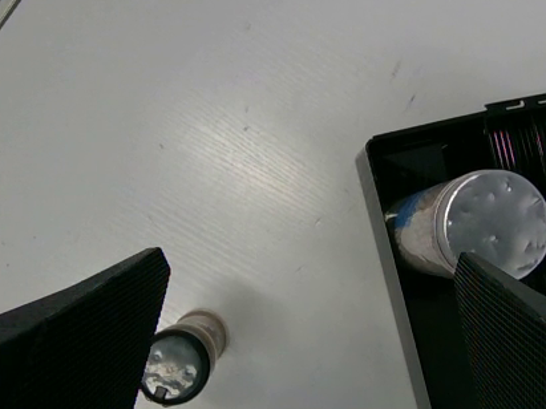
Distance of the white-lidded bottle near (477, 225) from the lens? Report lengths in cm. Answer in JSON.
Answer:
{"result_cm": 24.5}
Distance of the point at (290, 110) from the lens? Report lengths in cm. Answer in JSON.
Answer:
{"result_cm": 40.5}
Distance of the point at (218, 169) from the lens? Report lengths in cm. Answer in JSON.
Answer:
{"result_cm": 40.3}
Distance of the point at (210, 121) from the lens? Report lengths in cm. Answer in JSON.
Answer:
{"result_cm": 40.6}
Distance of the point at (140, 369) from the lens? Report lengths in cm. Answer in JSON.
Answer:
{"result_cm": 13.5}
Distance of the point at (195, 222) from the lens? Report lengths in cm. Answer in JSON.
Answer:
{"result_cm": 40.0}
